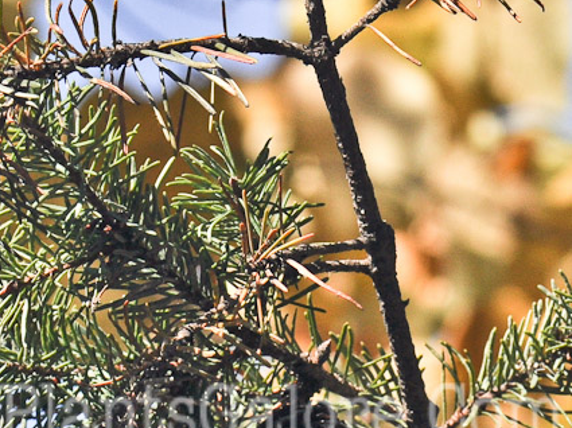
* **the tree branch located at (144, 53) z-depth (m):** 0.456
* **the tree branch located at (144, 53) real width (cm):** 0.5
